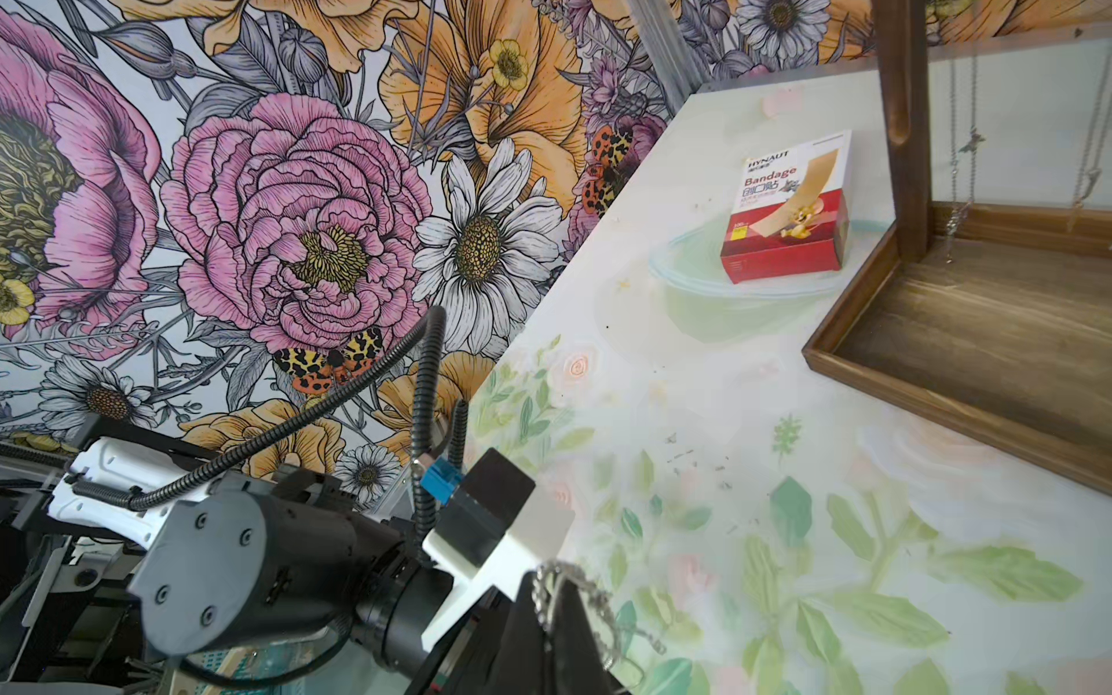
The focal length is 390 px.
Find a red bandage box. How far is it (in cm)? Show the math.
Pixel: (789, 218)
Edge pixels: (783, 274), (786, 149)
Size in the image = sqrt((786 - 783)**2 + (274 - 149)**2) = 125 px
True size ~ 13.3 cm
Depth = focal length * true size / size in the image = 390 * 13.3 / 125 = 41.5 cm
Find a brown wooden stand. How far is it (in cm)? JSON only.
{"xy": [979, 339], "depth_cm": 28.7}
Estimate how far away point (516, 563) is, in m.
0.142
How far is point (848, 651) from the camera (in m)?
0.265
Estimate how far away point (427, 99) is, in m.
0.554
